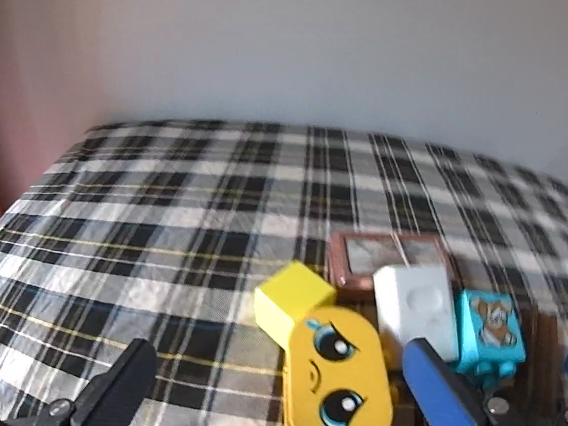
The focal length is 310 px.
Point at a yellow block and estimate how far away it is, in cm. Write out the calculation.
Location: (294, 291)
Edge pixels: (261, 328), (317, 275)
Size in pixels = sqrt((317 - 261)^2 + (328 - 275)^2) = 77 px
Physical size ≈ 3.7 cm
Depth = focal length * physical size / size in pixels = 310 * 3.7 / 77 = 14.9 cm
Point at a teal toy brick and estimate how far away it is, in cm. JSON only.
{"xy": [491, 346], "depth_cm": 11.3}
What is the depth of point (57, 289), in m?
0.165
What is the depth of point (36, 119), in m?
0.348
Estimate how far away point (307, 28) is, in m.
0.260
